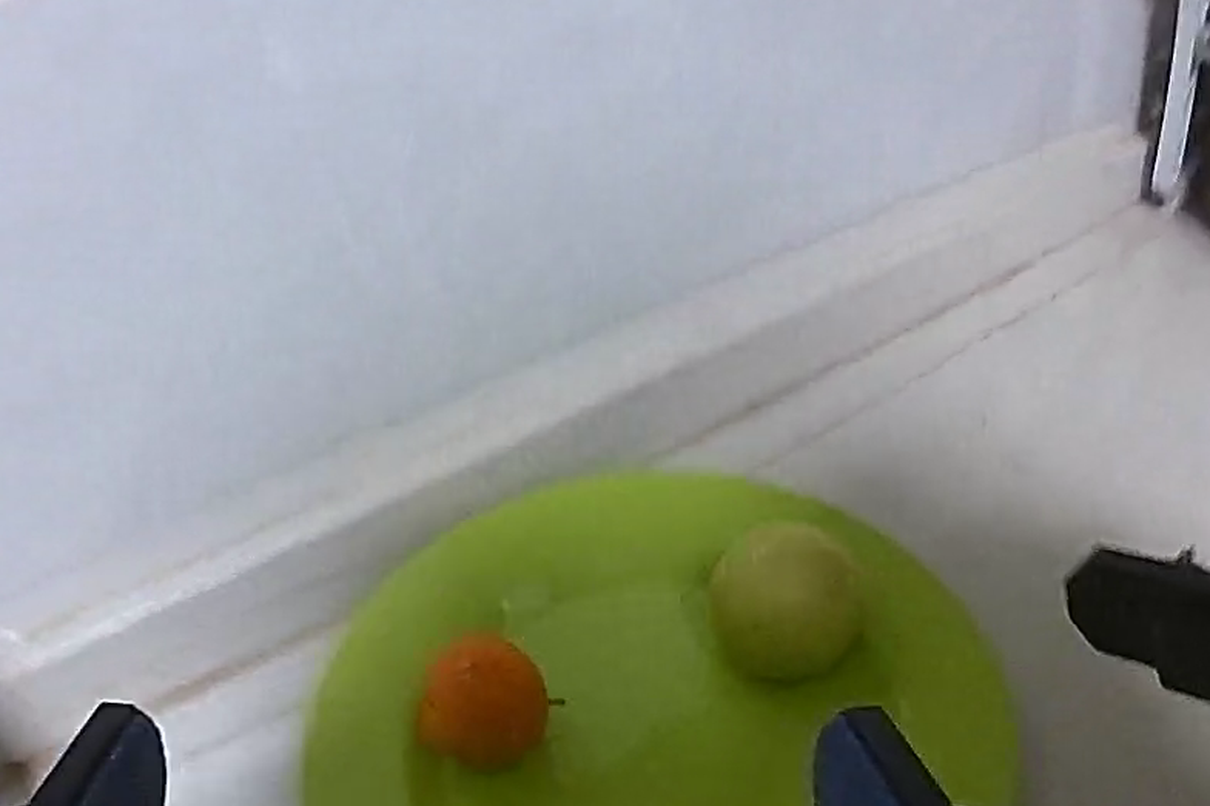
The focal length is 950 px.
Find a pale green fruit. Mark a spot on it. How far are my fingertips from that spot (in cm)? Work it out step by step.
Where the fingertips would meet: at (487, 709), depth ≈ 13.1 cm
Pale green fruit: at (786, 587), depth ≈ 27.1 cm
Forward = object depth - fingertip depth = 27.1 - 13.1 = 14.0 cm
Right of the fingertips ≈ 8.9 cm
Down from the fingertips ≈ 0.2 cm
Distance = sqrt(forward^2 + right^2 + down^2) = sqrt(14.0^2 + 8.9^2 + 0.2^2) = 16.6 cm
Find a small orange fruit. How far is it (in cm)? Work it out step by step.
Position in the image: (486, 706)
Edge pixels: (425, 675), (547, 728)
Size in the image = sqrt((547 - 425)^2 + (728 - 675)^2) = 133 px
True size ≈ 3.9 cm
Depth = focal length * true size / size in the image = 950 * 3.9 / 133 = 27.9 cm
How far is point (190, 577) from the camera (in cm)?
30.9
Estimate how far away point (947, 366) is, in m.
0.409
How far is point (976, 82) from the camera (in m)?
0.391
